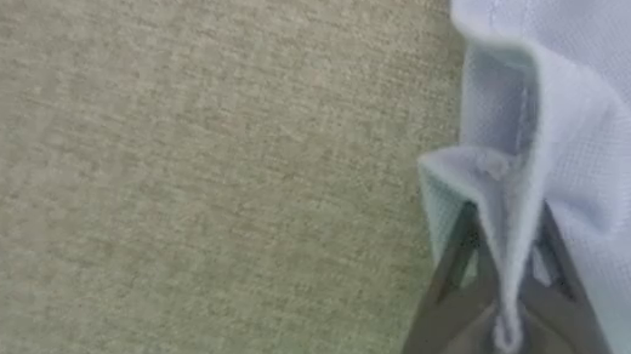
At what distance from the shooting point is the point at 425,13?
0.389 feet

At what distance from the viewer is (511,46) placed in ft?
0.349

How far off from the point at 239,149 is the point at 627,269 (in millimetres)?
79

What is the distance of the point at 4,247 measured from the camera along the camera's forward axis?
0.127 m

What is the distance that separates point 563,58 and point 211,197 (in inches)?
2.88

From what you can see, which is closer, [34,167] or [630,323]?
[630,323]

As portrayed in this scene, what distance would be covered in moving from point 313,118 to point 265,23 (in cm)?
2.1

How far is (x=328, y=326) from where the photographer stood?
0.117 m

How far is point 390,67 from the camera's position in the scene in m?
0.118

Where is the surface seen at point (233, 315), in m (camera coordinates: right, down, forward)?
(-0.015, 0.026, 0.119)

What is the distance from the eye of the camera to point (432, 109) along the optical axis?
11.6 centimetres

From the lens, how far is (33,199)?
126 mm

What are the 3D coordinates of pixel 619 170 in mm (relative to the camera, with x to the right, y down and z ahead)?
(60, -1, 108)

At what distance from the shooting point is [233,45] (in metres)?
0.123

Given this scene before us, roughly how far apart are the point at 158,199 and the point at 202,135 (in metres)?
0.014

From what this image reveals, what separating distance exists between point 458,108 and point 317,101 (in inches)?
1.09

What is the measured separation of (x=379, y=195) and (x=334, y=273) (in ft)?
0.056

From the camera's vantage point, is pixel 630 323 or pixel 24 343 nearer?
pixel 630 323

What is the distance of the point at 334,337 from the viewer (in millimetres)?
116

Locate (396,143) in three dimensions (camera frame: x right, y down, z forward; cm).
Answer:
(1.6, -0.7, 11.7)
